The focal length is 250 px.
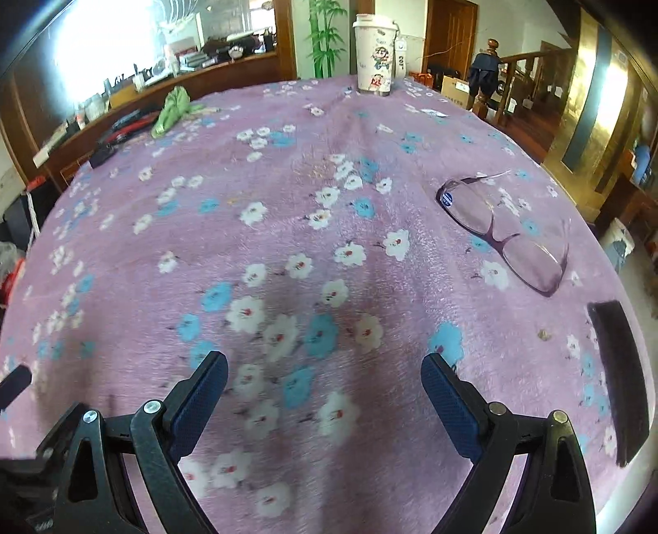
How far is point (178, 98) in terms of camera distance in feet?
1.196

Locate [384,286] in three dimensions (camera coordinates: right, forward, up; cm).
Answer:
(3.7, 15.2, -0.2)

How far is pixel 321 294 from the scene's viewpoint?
14.9 centimetres

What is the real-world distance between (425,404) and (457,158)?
0.862 ft

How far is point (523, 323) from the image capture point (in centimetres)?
13.1

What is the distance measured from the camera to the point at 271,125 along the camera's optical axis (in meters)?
0.307

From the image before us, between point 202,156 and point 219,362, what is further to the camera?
point 202,156

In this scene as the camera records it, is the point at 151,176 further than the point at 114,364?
Yes

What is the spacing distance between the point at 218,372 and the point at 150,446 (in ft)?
0.168

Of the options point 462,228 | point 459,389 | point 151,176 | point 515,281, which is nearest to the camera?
point 459,389

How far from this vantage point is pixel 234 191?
21.9 cm

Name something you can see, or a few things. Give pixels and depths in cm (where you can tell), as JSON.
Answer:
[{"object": "tall cartoon-printed cup", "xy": [373, 54]}, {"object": "small white scrap", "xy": [434, 112], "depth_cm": 33.0}]

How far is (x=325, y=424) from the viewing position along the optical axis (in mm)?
110

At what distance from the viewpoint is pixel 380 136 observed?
263 millimetres

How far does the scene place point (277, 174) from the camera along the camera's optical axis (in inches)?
9.06

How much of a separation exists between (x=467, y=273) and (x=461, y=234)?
0.125 feet

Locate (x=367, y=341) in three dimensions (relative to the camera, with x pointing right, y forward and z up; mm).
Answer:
(23, 134, -31)

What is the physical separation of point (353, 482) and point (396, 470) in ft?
0.071
